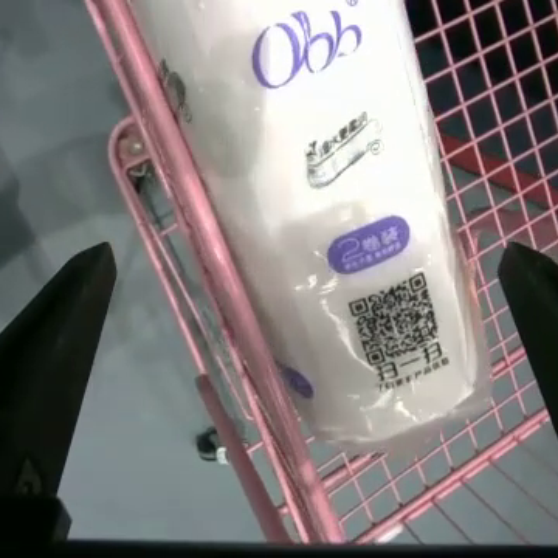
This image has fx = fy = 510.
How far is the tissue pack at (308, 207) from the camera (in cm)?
15.1
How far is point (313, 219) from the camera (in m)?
0.147
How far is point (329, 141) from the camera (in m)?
0.139
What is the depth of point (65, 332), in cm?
9.6
